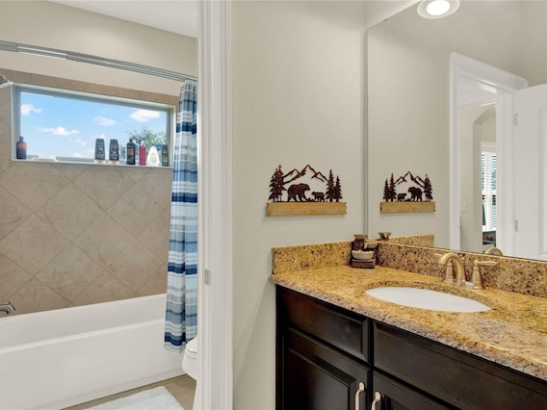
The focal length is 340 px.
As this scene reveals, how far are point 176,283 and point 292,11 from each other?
162 centimetres

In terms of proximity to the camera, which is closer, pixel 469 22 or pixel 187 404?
pixel 469 22

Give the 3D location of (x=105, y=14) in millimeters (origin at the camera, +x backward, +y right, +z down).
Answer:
(-2871, -1389, -1577)

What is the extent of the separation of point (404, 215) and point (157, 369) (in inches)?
76.5

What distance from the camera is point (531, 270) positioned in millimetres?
1124

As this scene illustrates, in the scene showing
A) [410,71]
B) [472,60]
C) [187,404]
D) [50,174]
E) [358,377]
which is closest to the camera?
[358,377]

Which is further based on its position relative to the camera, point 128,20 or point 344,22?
point 128,20

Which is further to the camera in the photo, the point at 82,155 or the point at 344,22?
the point at 82,155

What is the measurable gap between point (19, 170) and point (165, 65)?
1.49 m

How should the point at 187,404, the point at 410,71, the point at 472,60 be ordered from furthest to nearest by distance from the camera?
the point at 187,404 > the point at 410,71 > the point at 472,60

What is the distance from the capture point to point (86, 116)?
296 cm

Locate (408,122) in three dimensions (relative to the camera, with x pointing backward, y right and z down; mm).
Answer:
(-1646, 665, -404)

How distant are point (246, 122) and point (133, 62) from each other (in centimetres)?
217

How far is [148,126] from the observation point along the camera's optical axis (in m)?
3.22

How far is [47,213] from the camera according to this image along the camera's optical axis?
8.92ft

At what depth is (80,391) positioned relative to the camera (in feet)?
6.94

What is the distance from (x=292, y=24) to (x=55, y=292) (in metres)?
2.63

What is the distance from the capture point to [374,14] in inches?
67.4

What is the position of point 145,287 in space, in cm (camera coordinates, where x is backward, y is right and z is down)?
(-311, -115, 74)

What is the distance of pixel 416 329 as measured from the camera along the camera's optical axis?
89 centimetres

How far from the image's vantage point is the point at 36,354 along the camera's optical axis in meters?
2.01

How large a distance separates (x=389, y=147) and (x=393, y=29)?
0.58 m

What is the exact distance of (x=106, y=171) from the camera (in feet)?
9.64
